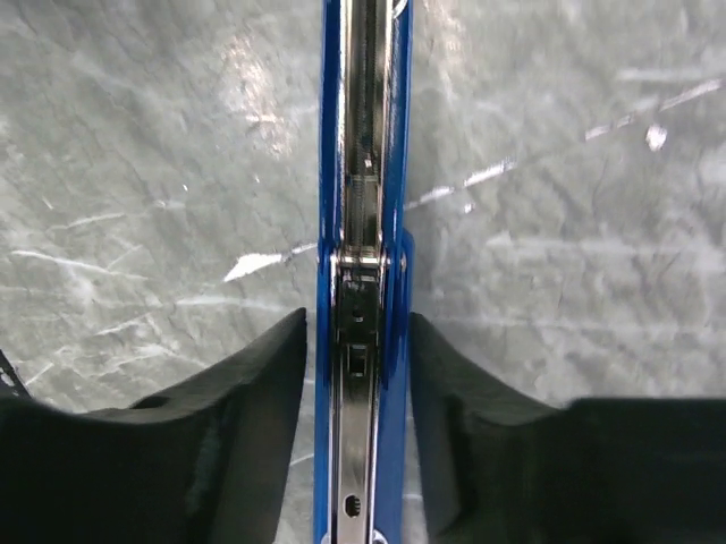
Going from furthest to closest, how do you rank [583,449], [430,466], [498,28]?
1. [498,28]
2. [430,466]
3. [583,449]

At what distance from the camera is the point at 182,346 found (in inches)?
6.80

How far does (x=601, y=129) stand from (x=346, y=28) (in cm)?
8.4

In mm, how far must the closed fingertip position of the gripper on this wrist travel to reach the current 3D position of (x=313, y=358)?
30

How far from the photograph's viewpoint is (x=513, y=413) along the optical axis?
70 millimetres

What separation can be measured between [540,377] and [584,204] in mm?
64

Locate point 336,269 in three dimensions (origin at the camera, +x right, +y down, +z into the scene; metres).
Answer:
(-0.010, 0.000, 0.126)

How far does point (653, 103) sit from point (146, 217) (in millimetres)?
172

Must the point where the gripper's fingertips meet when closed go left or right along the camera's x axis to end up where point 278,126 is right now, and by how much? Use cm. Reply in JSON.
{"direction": "left", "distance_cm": 2.5}

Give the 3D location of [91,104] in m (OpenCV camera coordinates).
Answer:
(-0.095, -0.056, 0.150)

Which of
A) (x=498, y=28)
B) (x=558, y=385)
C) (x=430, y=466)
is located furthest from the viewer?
(x=558, y=385)

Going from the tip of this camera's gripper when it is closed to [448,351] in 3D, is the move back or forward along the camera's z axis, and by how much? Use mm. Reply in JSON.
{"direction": "back", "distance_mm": 42}

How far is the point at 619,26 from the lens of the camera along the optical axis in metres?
0.131

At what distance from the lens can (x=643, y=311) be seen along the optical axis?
0.153 meters

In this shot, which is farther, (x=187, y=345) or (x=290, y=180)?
(x=187, y=345)

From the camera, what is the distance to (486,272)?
0.507 ft

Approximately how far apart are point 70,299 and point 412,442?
144 millimetres

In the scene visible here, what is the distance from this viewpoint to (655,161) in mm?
140

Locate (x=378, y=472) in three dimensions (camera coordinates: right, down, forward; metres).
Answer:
(0.002, 0.064, 0.141)

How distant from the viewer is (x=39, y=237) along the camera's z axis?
165mm

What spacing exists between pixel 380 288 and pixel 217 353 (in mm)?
81

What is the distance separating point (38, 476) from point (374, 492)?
0.121m

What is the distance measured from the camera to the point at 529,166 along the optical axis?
0.144 meters

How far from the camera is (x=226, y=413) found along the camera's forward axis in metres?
0.071

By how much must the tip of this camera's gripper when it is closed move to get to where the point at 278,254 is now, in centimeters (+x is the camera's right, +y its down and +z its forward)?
(-2.8, -2.4, 1.0)

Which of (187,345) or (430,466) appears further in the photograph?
(187,345)

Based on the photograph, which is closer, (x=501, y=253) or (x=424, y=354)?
(x=424, y=354)
